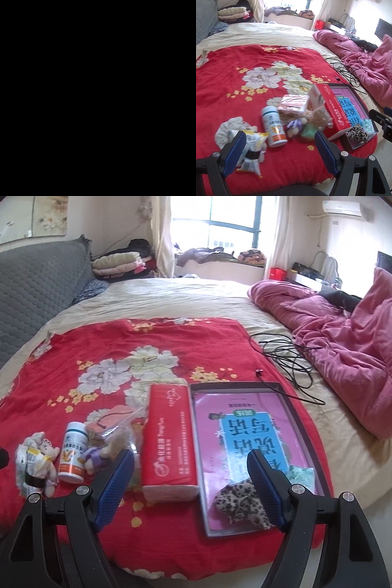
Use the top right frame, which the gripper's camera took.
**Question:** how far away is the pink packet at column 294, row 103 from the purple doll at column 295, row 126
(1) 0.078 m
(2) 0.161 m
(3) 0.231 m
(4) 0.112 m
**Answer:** (1)

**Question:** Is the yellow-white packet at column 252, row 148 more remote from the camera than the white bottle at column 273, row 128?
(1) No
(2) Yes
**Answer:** (1)

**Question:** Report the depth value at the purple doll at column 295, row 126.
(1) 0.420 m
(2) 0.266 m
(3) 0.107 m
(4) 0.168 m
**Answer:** (2)

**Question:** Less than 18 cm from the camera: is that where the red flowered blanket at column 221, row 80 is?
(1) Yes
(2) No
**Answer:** (2)

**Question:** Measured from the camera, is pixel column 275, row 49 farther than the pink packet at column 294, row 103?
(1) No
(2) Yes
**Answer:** (2)

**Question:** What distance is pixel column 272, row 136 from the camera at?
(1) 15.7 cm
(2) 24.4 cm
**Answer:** (2)

